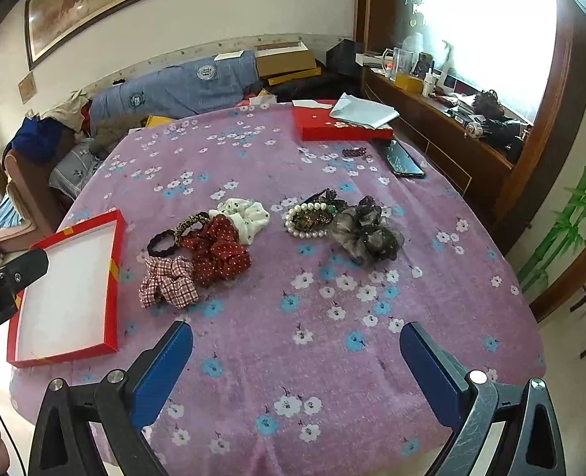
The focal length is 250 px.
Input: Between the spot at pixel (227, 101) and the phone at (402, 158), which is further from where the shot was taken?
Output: spot at pixel (227, 101)
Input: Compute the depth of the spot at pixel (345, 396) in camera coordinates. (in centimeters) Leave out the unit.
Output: 21
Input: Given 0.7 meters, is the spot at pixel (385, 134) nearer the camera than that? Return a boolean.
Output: true
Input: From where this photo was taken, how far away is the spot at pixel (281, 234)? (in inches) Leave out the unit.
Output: 14
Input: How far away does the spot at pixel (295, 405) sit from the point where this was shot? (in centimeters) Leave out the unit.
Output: 21
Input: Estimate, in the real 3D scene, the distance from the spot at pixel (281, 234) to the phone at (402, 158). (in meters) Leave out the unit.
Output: 0.35
